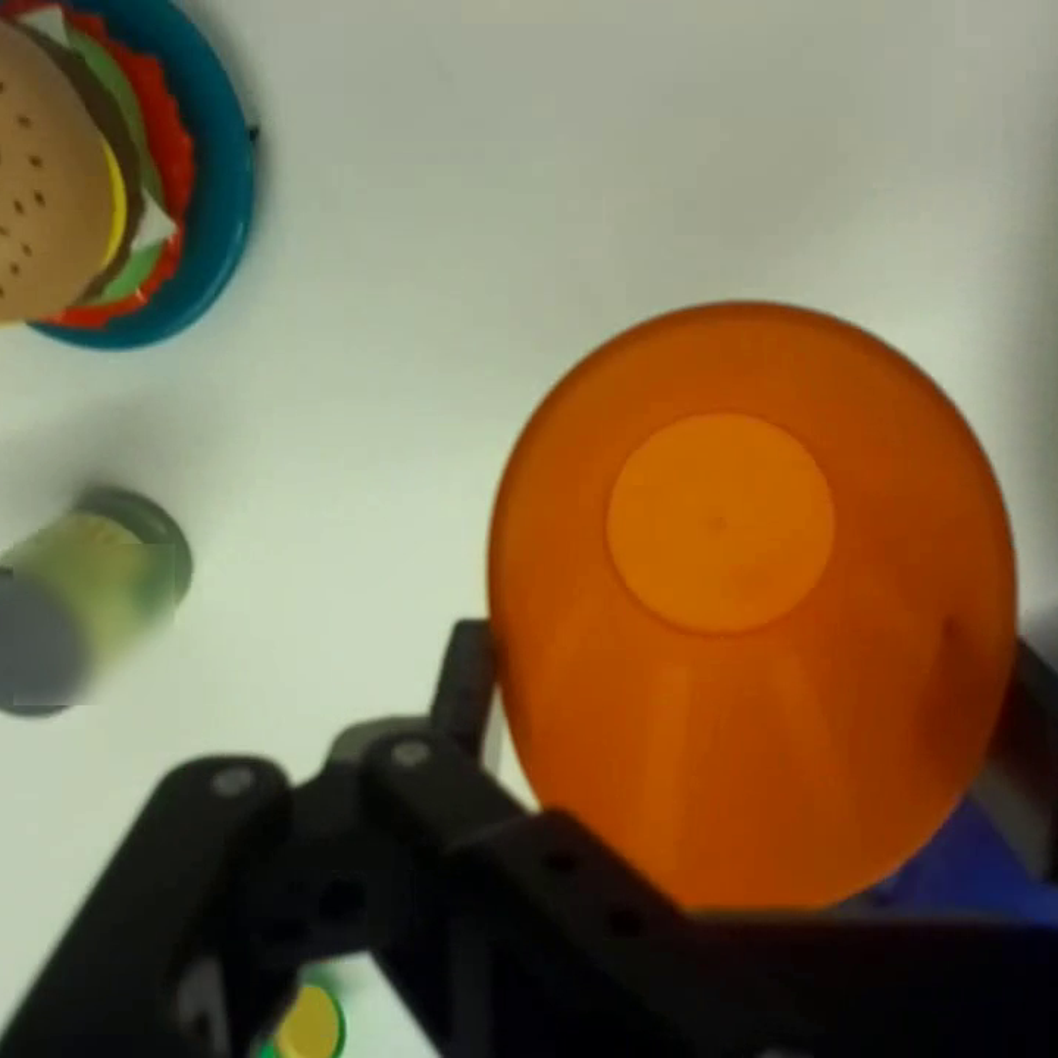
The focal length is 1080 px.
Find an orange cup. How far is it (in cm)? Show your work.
Location: (753, 578)
Opposite edges: (490, 606), (1014, 606)
Size in pixels = 1014 − 490 = 524 px
Real size ≈ 7.5 cm
Depth = focal length × real size ÷ size in pixels = 1080 × 7.5 ÷ 524 = 15.5 cm
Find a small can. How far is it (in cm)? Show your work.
Location: (47, 614)
Opposite edges: (25, 540), (111, 663)
Size in pixels = √((111 − 25)² + (663 − 540)²) = 150 px
Real size ≈ 4.0 cm
Depth = focal length × real size ÷ size in pixels = 1080 × 4.0 ÷ 150 = 28.8 cm
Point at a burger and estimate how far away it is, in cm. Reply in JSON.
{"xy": [9, 137], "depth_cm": 23.3}
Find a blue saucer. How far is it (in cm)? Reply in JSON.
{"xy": [224, 141], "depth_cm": 27.8}
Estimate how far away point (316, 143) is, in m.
0.28
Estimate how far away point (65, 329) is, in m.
0.31
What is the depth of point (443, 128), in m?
0.28
